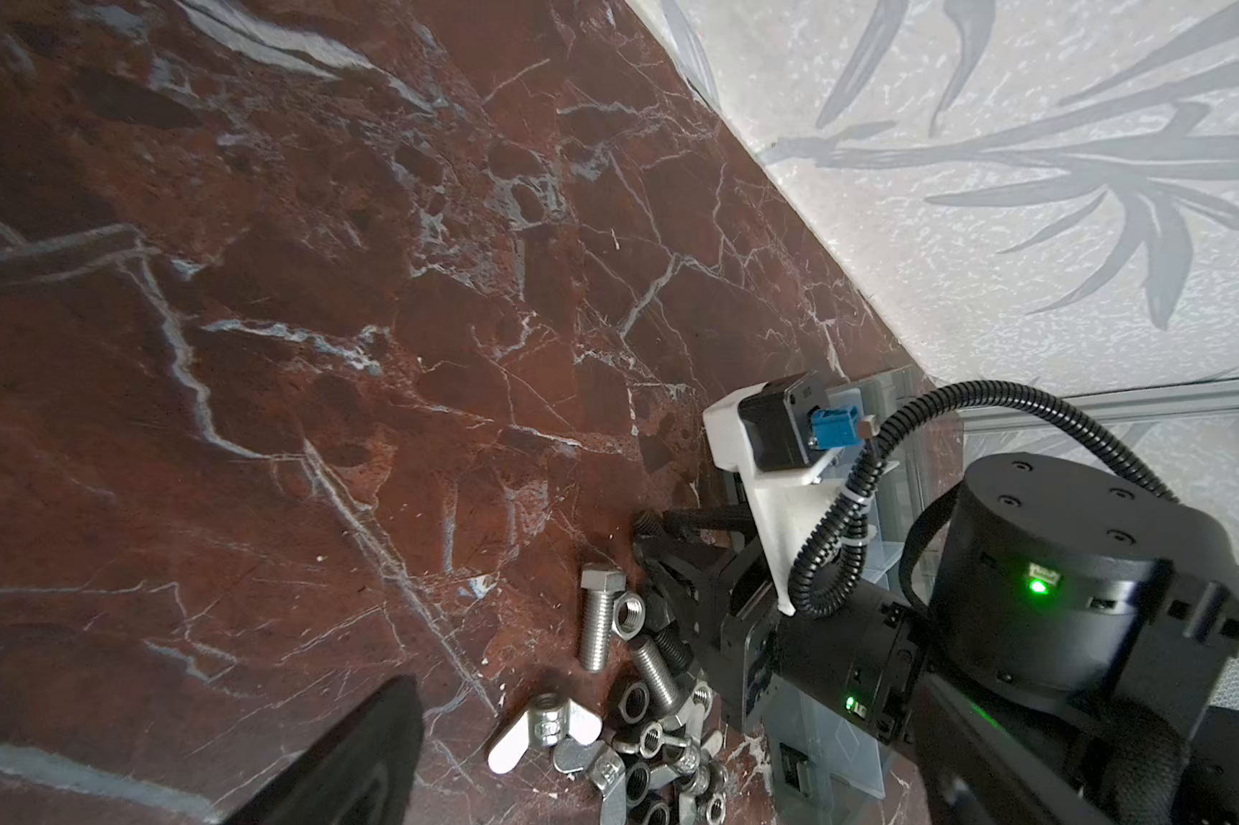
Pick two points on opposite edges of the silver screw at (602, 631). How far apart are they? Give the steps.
Real size ≈ 5.4 cm
Edges: (602, 670), (604, 565)
Size in pixels = √((604 − 602)² + (670 − 565)²) = 105 px
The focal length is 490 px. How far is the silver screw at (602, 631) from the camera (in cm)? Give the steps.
Depth = focal length × real size ÷ size in pixels = 490 × 5.4 ÷ 105 = 25.2 cm
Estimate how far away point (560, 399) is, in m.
0.268
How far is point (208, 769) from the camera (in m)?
0.161
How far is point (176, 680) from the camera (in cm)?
15.8
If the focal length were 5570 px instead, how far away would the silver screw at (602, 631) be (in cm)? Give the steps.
Depth = focal length × real size ÷ size in pixels = 5570 × 5.4 ÷ 105 = 286.5 cm
